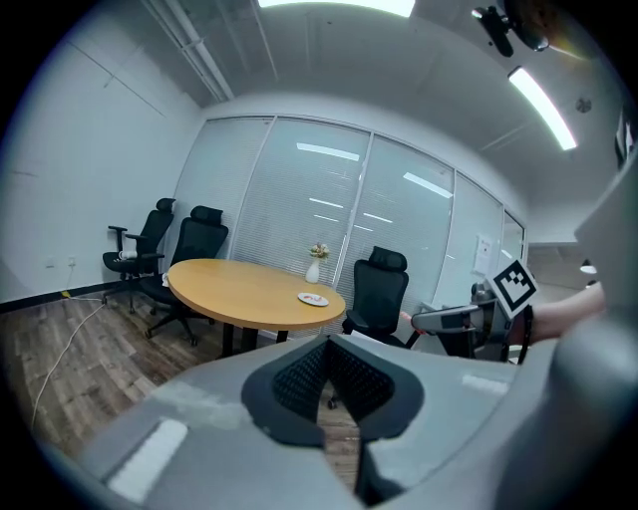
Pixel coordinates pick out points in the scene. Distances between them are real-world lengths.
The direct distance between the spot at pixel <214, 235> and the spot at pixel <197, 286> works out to 100.0 centimetres.
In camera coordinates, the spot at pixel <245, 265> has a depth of 110.8 centimetres.
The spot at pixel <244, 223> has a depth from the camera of 136.5 centimetres.
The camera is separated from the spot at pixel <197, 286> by 47.9 centimetres.
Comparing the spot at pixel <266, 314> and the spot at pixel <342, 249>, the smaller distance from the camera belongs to the spot at pixel <266, 314>.
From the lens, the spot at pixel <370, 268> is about 117.8 centimetres away.
